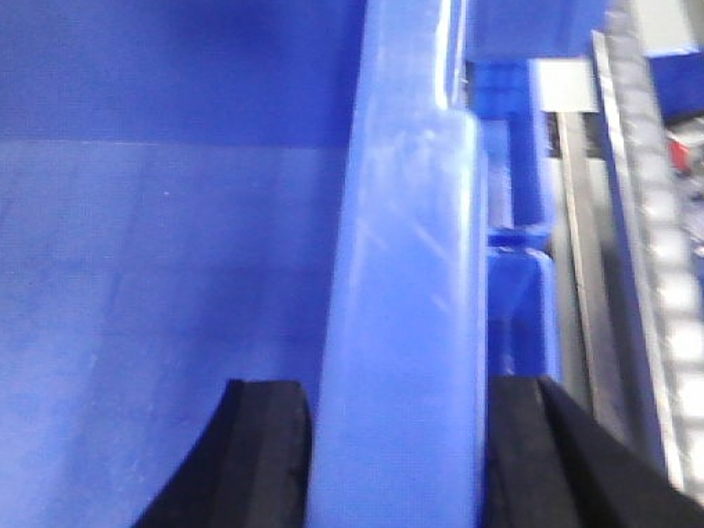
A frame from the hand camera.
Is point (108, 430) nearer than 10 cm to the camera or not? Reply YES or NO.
NO.

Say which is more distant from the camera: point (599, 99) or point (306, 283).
That would be point (599, 99).

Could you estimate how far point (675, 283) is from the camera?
About 43.9 cm from the camera.

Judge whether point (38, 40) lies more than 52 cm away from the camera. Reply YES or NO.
NO.

